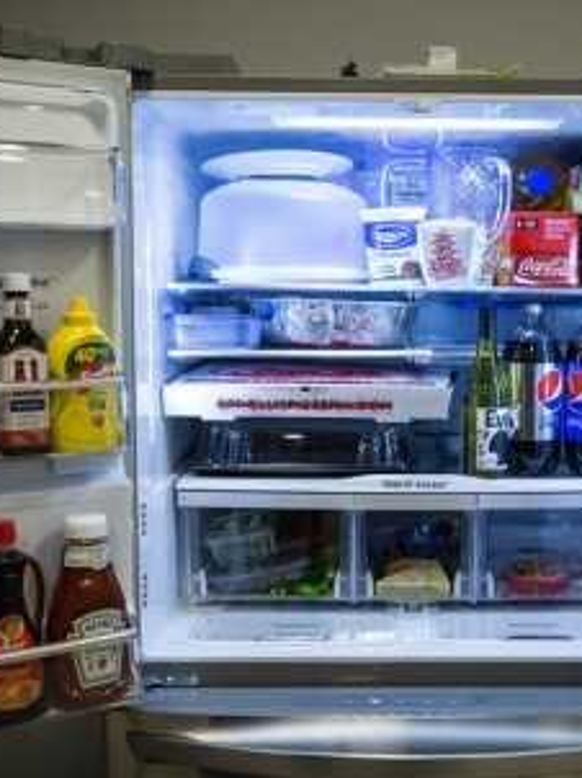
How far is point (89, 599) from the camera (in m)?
1.427
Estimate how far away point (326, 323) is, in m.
1.798
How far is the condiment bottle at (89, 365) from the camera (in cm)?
140.0
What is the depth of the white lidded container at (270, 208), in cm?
178.9
